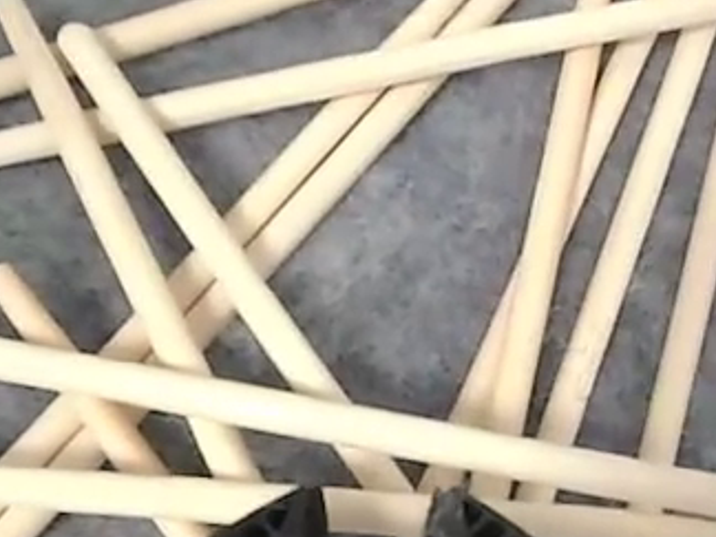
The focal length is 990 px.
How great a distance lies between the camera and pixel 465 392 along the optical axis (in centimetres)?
15.2

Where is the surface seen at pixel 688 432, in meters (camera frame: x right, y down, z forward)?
(0.053, 0.026, 0.155)

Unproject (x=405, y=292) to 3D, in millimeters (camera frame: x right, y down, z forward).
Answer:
(8, 4, 159)

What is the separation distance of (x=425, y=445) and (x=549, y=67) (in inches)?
2.76

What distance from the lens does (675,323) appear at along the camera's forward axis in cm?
15.7

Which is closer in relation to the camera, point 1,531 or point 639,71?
point 1,531

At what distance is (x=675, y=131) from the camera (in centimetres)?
16.6

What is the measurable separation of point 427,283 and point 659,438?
44 mm

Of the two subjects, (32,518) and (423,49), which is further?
(423,49)

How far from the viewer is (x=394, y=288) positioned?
0.159 meters

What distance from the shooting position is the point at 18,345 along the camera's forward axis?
14.7 cm

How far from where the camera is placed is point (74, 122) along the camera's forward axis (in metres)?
0.160

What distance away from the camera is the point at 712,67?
6.80 inches

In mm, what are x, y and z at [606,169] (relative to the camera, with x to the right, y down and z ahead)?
(41, -17, 167)

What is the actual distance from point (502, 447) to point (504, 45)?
67 millimetres

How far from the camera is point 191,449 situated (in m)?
0.151

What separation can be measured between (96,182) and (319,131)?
1.41 inches

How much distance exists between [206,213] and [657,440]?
3.07 inches

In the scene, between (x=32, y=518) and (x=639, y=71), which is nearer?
(x=32, y=518)

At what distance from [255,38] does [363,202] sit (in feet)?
0.111

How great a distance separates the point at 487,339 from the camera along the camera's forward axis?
155 mm
